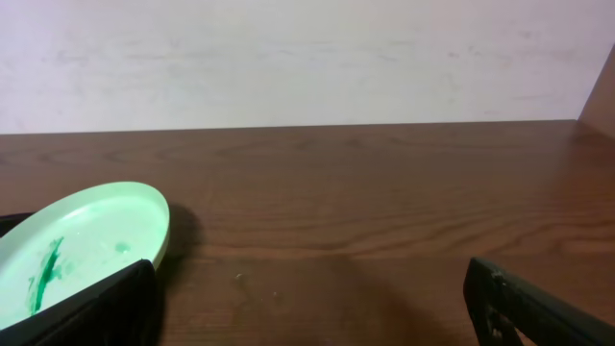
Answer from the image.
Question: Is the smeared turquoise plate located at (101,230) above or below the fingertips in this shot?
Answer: Above.

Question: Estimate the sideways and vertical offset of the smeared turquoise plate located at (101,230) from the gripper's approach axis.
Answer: Left 21.7 centimeters, down 12.1 centimeters.

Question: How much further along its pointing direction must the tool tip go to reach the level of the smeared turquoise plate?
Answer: About 19.9 centimeters.

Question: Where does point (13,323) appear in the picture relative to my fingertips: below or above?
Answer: Below.

